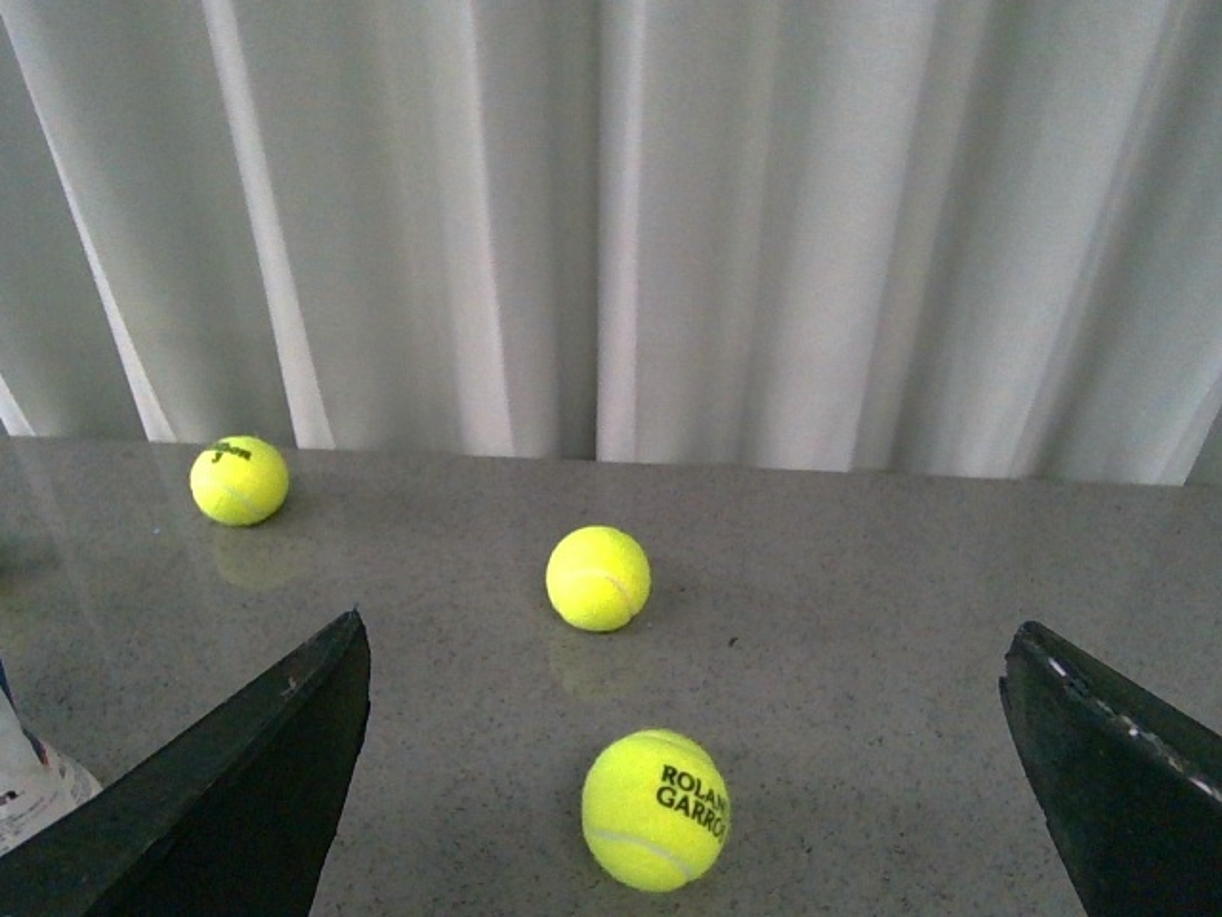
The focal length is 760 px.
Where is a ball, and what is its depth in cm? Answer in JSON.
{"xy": [655, 801], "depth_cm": 32.5}
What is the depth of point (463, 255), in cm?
60.9
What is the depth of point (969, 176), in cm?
58.8
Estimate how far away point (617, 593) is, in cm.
47.0
